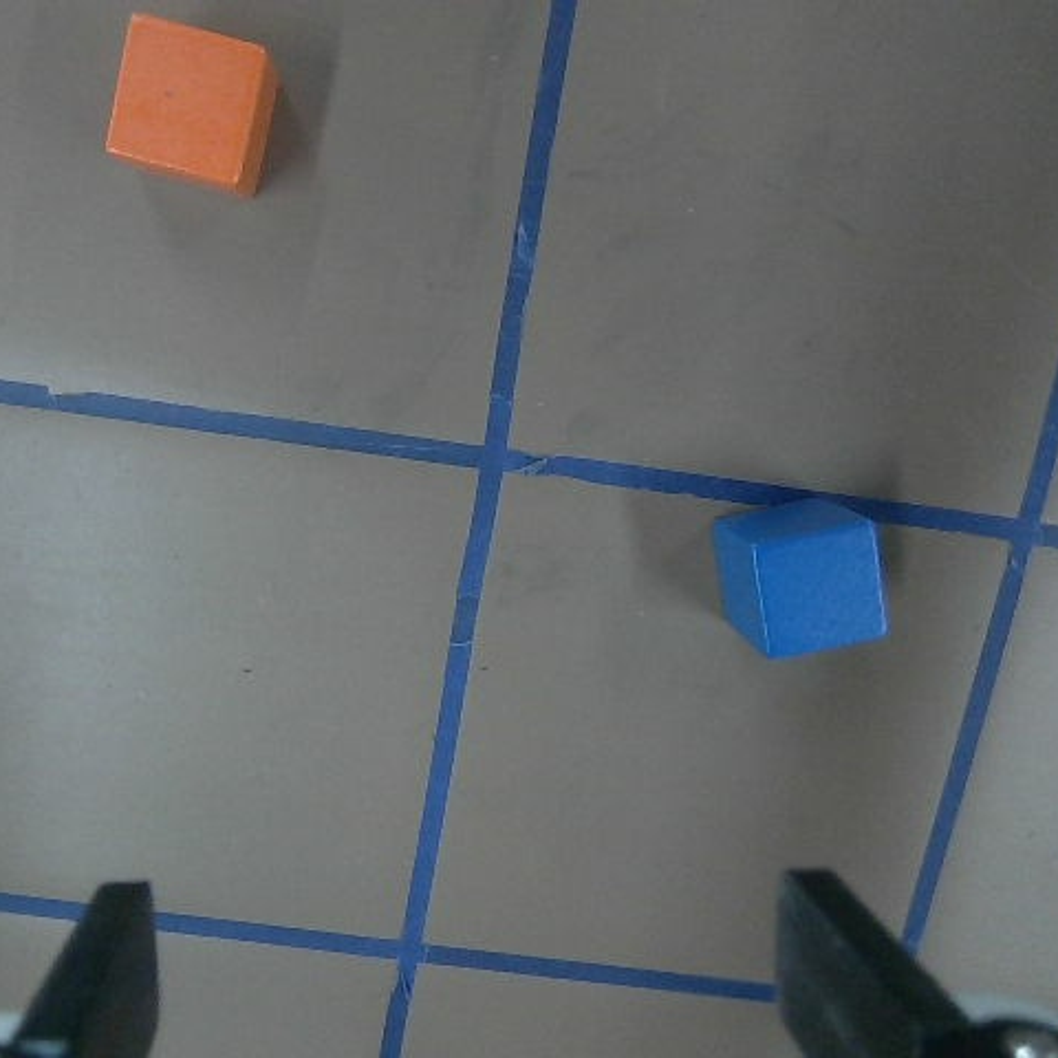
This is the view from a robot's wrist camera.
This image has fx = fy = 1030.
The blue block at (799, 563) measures 64 millimetres across.
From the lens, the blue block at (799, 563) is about 399 millimetres away.
